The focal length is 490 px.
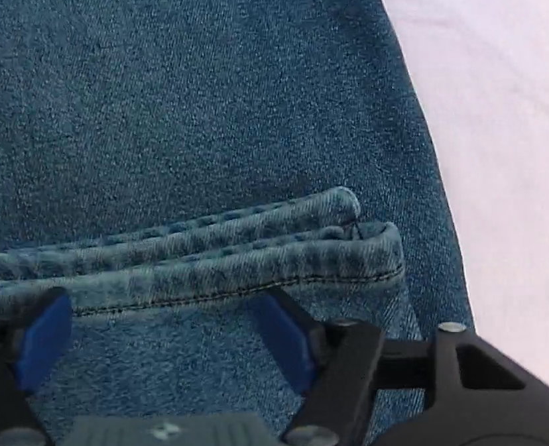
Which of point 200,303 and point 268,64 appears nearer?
point 200,303

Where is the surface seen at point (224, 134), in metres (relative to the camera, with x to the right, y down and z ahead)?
(-0.018, -0.033, 0.180)

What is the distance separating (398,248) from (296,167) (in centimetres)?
5.0

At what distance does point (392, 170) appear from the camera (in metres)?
0.198

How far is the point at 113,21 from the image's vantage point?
0.172 metres

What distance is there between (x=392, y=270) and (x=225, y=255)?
0.065m

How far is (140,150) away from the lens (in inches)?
6.68

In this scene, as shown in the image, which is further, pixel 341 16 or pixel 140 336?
pixel 341 16

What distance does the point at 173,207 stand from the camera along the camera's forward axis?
0.171 meters

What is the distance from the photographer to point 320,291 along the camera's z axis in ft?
0.562

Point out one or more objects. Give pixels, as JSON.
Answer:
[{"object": "leg hems", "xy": [168, 257]}]

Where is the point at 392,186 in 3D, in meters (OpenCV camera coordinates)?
(0.049, -0.014, 0.197)

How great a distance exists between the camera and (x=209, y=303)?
149 mm

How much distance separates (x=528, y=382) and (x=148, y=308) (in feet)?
0.352

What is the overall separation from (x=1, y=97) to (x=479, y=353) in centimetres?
16.9

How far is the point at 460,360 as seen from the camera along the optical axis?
0.297 feet

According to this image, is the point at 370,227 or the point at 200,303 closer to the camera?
the point at 200,303

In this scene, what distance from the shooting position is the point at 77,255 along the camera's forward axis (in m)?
0.147
